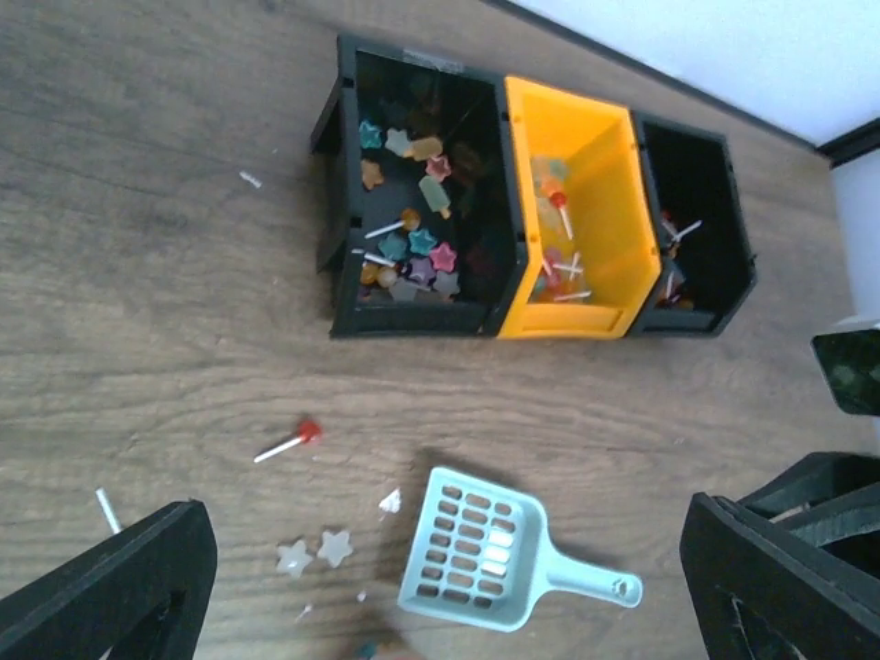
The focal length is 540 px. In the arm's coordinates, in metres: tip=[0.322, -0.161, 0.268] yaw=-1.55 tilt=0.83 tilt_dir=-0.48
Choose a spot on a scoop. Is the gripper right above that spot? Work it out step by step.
Scoop: pixel (484, 556)
Going straight down, the gripper lands at: (248, 498)
Offset right in the image ≈ 0.162 m
Offset up in the image ≈ -0.041 m
Image right, in the arm's axes = (cos(yaw), sin(yaw)) = (cos(-1.55), sin(-1.55)) = (0.021, -1.000)
Image up, in the arm's axes = (-sin(yaw), cos(yaw)) = (1.000, 0.021)
Move = offset right × image right + offset up × image up = 0.162 × (0.021, -1.000) + (-0.041) × (1.000, 0.021) = (-0.038, -0.163) m
Goal = tip + move = (0.322, -0.161) + (-0.038, -0.163) = (0.284, -0.324) m
Length of the move = √((-0.038)² + (-0.163)²) = 0.167 m
Lined up (within 0.02 m)? 0.167 ≥ 0.02, so no
